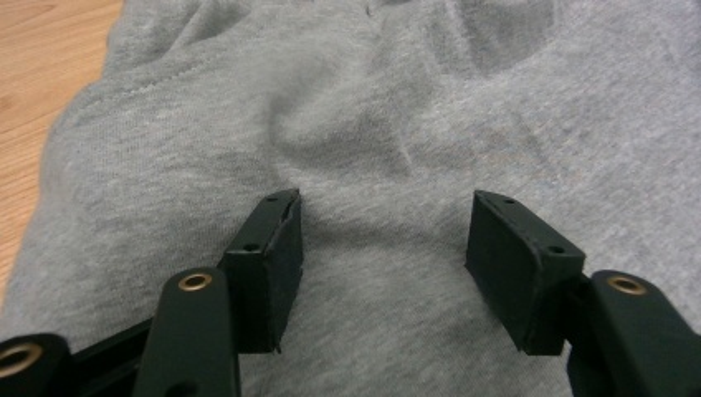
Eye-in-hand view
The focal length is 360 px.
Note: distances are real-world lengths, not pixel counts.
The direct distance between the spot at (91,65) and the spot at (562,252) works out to 188 millimetres.
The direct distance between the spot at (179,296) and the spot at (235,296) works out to 12 millimetres.
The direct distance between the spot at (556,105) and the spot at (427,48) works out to 52 millimetres.
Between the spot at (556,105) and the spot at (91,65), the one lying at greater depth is the spot at (91,65).
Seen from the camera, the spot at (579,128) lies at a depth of 124 millimetres.
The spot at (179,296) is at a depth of 62 millimetres.
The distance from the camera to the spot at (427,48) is 141 millimetres.
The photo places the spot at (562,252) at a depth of 69 millimetres.
